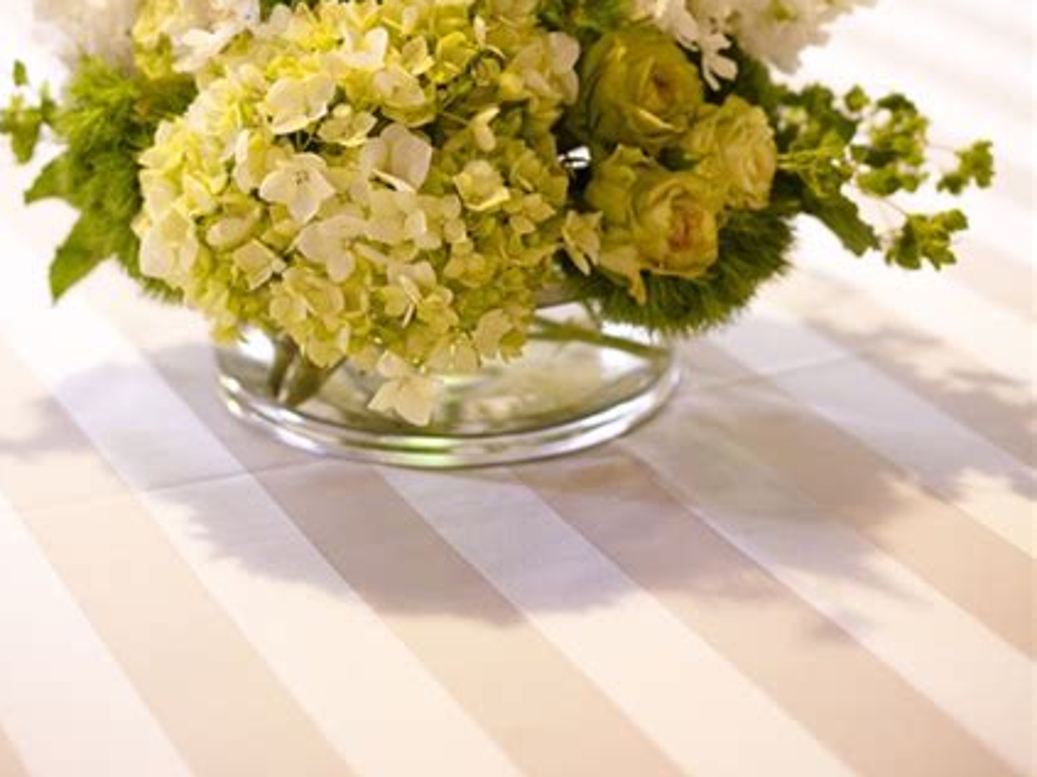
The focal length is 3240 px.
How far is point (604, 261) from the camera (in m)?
1.208
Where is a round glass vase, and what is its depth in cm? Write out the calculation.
Location: (471, 408)
Opposite edges: (236, 413), (677, 378)
Apparent span = sqrt((677 - 236)^2 + (413 - 378)^2) = 442 px
Real span ≈ 17.5 cm
Depth = focal length * real span / apparent span = 3240 * 17.5 / 442 = 128.3 cm
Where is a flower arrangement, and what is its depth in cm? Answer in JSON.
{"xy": [454, 77], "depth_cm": 117.5}
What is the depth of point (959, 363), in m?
1.360
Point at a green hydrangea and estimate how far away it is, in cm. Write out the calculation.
Location: (373, 180)
Opposite edges: (182, 292), (574, 57)
Apparent span = sqrt((574 - 182)^2 + (292 - 57)^2) = 457 px
Real span ≈ 16.6 cm
Depth = focal length * real span / apparent span = 3240 * 16.6 / 457 = 117.7 cm
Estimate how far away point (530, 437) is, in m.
1.257
